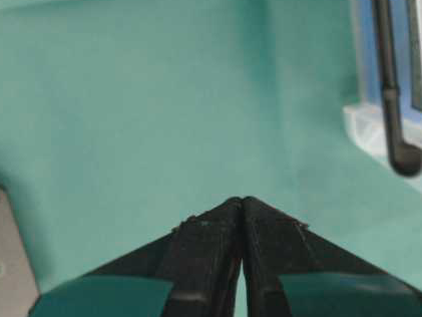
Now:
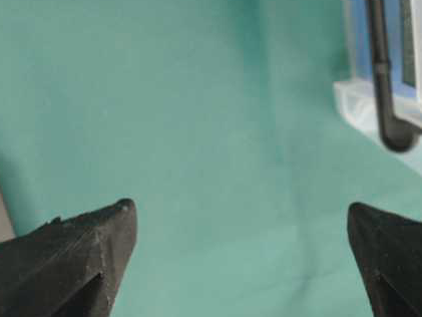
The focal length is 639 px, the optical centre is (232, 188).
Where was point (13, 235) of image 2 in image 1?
[25, 256]
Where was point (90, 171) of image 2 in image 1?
[101, 193]
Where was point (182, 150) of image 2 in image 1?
[193, 173]
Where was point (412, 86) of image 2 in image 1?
[420, 111]
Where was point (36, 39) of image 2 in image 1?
[50, 64]
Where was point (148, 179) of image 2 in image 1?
[159, 201]
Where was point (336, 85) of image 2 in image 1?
[345, 109]
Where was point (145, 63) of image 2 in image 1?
[157, 87]
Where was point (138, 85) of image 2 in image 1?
[150, 109]
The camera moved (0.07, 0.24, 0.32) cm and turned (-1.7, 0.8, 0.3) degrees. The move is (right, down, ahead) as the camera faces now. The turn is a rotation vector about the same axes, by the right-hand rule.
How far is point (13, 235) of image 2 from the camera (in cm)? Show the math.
Same point in image 1: (25, 256)
Lens distortion: small
Without the rotation = (25, 256) rotated by (1.7, -0.8, -0.3) degrees = (16, 238)
Parallax in x = 16 − 13 = 3 px, too small to triangulate
Estimated depth ≈ 39.8 cm
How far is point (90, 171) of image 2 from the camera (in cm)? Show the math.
Same point in image 1: (101, 193)
Lens distortion: small
Without the rotation = (101, 193) rotated by (1.7, -0.8, -0.3) degrees = (92, 175)
Parallax in y = 175 − 171 = 4 px, too small to triangulate
Estimated depth ≈ 40.4 cm
